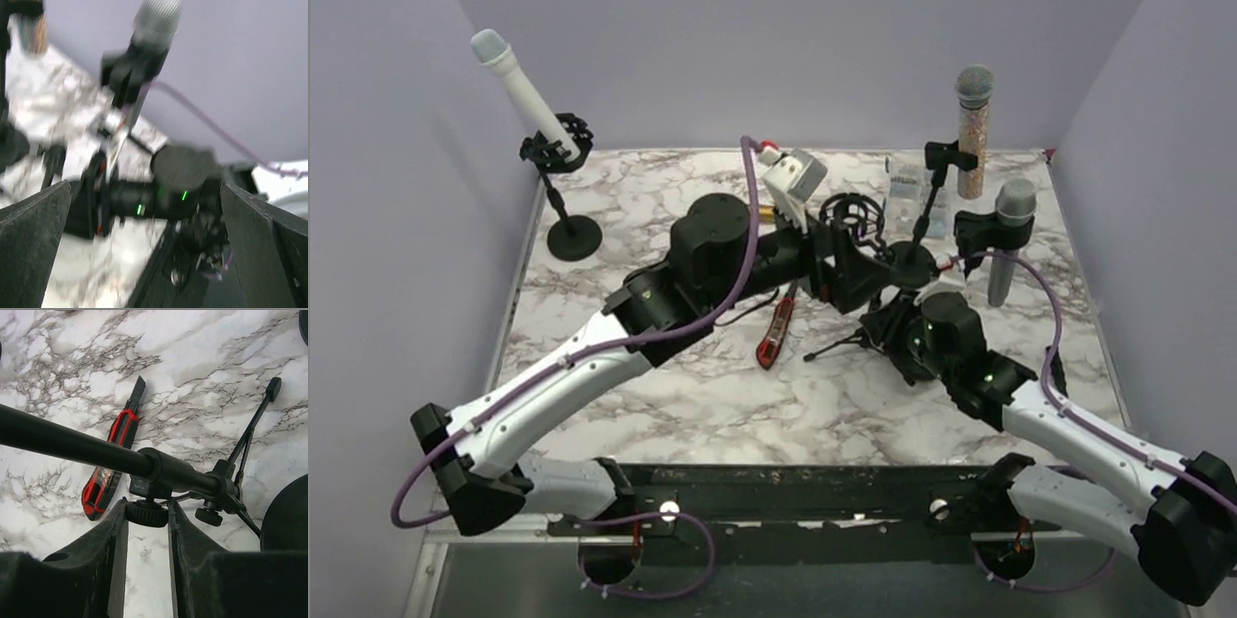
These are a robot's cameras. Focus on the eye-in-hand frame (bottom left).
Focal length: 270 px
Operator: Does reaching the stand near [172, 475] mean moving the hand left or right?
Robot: right
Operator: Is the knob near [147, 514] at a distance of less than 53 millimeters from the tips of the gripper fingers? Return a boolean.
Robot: true
